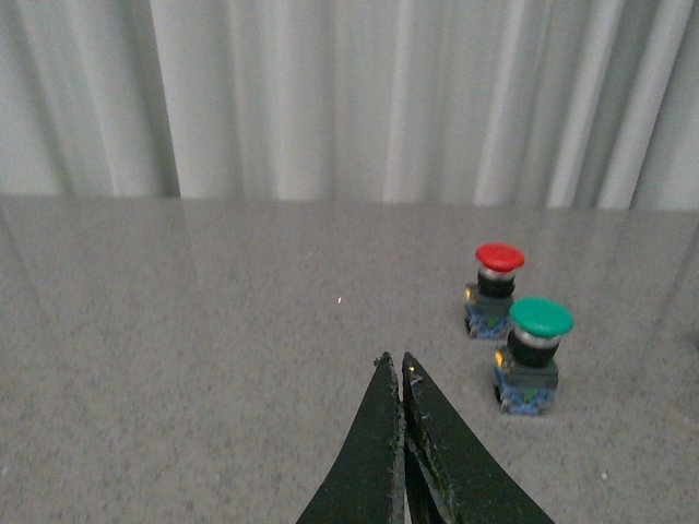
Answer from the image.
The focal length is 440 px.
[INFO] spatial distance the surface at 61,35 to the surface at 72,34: 2 cm.
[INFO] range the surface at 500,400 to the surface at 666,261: 36 cm.
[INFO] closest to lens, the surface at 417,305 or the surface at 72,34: The surface at 417,305.
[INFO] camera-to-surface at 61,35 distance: 57 cm.
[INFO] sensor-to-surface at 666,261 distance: 51 cm.
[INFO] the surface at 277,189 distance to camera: 68 cm.
